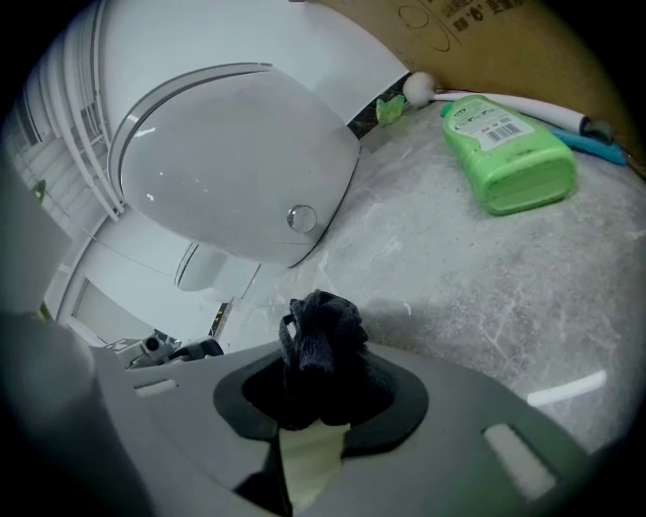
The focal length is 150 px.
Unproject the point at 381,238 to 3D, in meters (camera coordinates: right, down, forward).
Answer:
(0.072, -0.027, 0.180)

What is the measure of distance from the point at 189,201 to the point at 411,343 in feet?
1.18

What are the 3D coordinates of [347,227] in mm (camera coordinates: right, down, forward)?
(45, -59, 267)

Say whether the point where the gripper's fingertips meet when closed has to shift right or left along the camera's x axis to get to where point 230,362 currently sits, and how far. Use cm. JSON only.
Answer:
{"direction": "left", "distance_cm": 3.9}

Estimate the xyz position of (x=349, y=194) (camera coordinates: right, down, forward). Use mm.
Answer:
(65, -159, 346)

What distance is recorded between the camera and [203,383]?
1.64 inches

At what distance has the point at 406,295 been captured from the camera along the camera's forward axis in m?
0.12

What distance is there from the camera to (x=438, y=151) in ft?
0.53

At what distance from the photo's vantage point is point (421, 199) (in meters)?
0.15

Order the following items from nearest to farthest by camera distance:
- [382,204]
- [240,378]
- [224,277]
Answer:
[240,378] < [382,204] < [224,277]

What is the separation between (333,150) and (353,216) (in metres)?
0.24

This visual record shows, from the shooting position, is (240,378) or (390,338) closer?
(240,378)

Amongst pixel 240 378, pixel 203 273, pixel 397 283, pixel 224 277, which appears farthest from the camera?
pixel 224 277

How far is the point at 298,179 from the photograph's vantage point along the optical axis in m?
0.28

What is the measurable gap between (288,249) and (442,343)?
0.983ft

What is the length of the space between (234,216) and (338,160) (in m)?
0.30

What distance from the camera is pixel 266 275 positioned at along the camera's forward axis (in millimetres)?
617

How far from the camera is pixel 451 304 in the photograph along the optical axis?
0.275 ft

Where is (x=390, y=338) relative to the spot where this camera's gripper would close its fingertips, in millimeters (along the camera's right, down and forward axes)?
(61, 9, 1)

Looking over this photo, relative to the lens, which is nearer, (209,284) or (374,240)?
(374,240)

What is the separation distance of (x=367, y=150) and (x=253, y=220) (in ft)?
1.44

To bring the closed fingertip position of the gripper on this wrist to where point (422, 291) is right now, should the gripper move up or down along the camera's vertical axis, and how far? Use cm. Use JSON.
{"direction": "up", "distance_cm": 2.9}

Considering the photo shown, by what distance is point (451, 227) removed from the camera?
4.28 inches

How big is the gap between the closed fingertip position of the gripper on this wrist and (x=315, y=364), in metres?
0.05

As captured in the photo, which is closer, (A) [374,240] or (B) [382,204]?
(A) [374,240]

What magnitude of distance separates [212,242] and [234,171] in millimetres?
152

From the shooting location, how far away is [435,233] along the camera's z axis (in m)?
0.12
